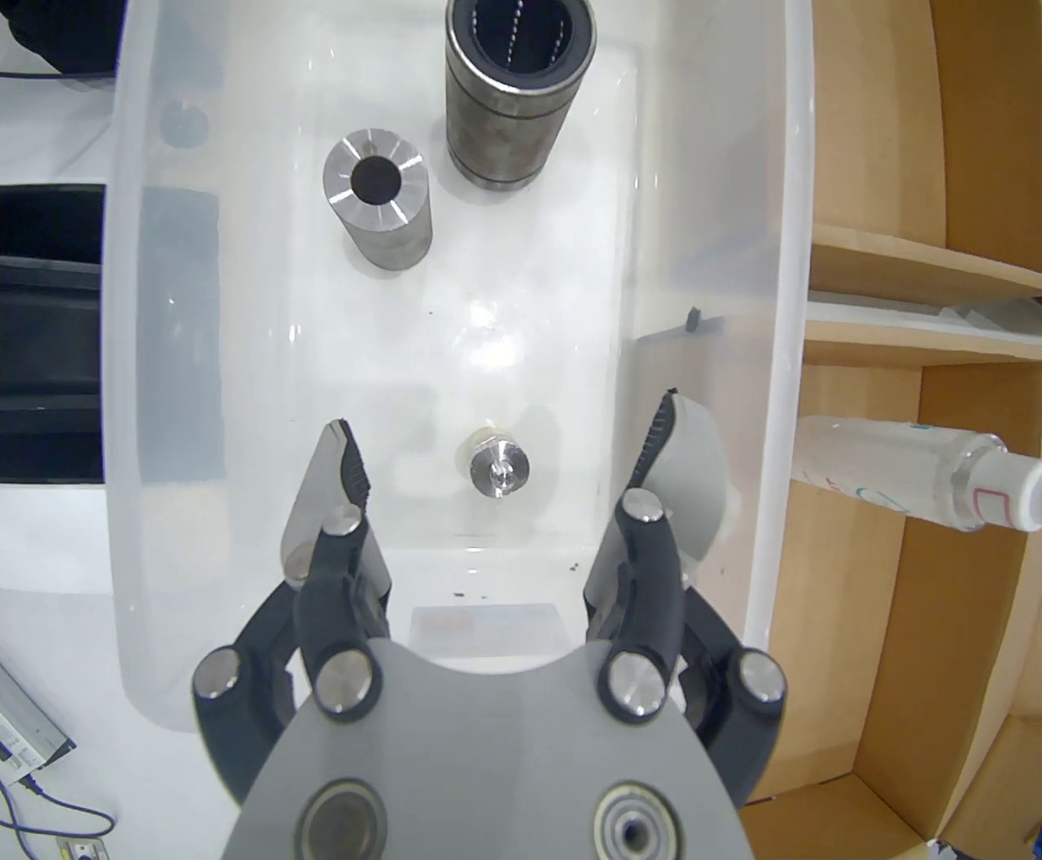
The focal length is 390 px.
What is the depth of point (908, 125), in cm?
21.5
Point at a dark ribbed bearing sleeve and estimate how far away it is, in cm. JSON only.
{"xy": [508, 90], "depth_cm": 12.5}
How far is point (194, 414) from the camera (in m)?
0.13
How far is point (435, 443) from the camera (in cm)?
20.2
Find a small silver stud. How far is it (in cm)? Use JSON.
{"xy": [500, 470], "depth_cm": 15.6}
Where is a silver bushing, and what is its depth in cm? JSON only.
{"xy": [377, 196], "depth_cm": 14.8}
